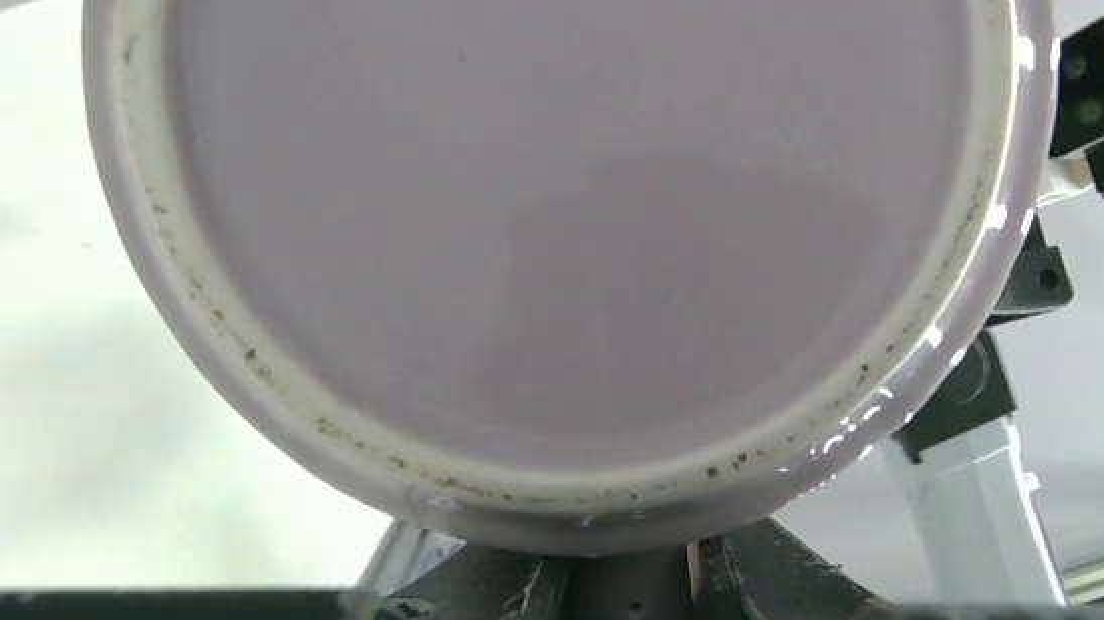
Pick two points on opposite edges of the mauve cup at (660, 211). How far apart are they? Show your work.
Physical span ≈ 9.5 cm
Opposite edges: (113, 211), (1032, 211)
Apparent span = 1032 − 113 = 919 px
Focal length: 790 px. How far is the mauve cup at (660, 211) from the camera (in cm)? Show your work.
Distance from the camera = focal length × physical span ÷ apparent span = 790 × 9.5 ÷ 919 = 8.2 cm
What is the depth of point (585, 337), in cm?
8.3
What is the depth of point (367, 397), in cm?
8.4
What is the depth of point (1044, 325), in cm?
69.5
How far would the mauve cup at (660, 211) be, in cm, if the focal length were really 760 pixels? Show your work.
Distance from the camera = focal length × physical span ÷ apparent span = 760 × 9.5 ÷ 919 = 7.9 cm
